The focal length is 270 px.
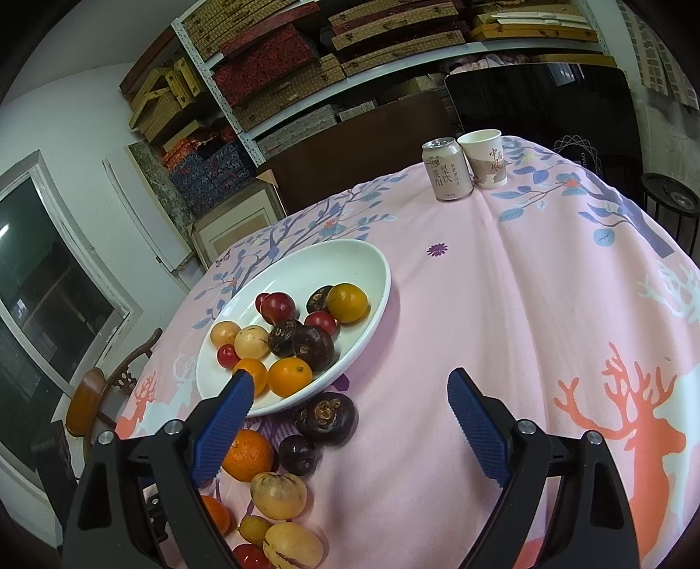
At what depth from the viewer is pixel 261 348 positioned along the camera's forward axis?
27.7 centimetres

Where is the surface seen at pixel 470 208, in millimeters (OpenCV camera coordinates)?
(167, -128, 339)

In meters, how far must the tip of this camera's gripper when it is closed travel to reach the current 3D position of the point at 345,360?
0.065

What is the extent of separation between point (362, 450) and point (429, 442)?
50mm

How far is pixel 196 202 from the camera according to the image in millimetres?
1368

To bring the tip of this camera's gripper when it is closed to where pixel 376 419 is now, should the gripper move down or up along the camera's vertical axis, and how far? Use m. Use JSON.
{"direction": "down", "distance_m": 0.054}

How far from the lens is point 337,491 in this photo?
0.155 m

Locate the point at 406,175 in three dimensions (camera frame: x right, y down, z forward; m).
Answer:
(0.114, -0.258, 0.514)

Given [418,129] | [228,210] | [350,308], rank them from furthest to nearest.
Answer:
[228,210]
[418,129]
[350,308]

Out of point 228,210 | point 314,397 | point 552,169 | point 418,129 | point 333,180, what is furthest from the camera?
point 228,210

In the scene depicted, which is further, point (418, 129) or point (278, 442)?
point (418, 129)

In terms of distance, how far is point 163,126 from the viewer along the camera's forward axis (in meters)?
0.995

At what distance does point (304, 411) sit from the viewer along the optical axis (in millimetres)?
192

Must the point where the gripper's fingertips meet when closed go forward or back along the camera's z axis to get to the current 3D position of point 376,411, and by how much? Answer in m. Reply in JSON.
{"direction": "forward", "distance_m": 0.064}

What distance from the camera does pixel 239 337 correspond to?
27.8 centimetres

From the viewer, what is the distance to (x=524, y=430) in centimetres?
6.5

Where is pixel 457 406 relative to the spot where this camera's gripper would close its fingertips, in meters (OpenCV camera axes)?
(0.043, 0.009, -0.028)

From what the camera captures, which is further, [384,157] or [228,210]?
[228,210]

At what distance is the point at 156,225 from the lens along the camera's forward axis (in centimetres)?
118.9

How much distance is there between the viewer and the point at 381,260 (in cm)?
27.4

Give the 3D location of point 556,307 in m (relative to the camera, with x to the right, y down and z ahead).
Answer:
(0.163, 0.007, 0.169)

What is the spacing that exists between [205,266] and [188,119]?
927 millimetres

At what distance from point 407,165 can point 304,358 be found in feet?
3.425

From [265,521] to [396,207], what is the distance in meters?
0.454

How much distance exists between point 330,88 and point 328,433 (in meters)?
1.193

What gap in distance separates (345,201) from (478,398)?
51.0 cm

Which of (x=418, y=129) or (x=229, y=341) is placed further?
(x=418, y=129)
